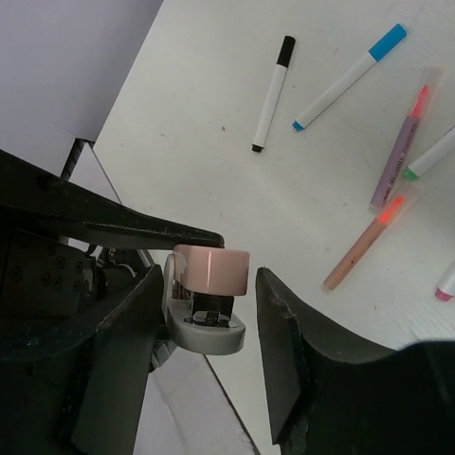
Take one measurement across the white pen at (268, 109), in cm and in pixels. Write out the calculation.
Physical size ≈ 12.1 cm
Endpoints: (256, 150), (290, 37)
Size in the image = √((290 − 256)² + (150 − 37)²) = 118 px
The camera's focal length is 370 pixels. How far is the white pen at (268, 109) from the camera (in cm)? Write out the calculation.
Distance from the camera = focal length × physical size / size in the image = 370 × 12.1 / 118 = 37.9 cm
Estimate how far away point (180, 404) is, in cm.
47.7
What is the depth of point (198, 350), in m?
0.127
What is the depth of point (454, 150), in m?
0.283
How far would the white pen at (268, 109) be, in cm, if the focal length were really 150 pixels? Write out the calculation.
Distance from the camera = focal length × physical size / size in the image = 150 × 12.1 / 118 = 15.4 cm
